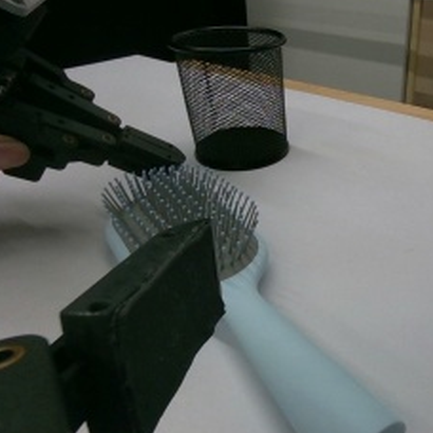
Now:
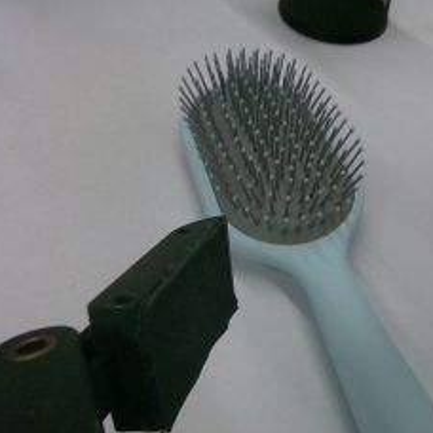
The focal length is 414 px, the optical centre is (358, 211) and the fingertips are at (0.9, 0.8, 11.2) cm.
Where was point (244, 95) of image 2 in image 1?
[164, 196]
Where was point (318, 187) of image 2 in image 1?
[224, 244]
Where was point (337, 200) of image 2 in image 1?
[242, 248]
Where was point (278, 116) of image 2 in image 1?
[196, 205]
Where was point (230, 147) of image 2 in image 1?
[152, 229]
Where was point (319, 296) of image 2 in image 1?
[244, 328]
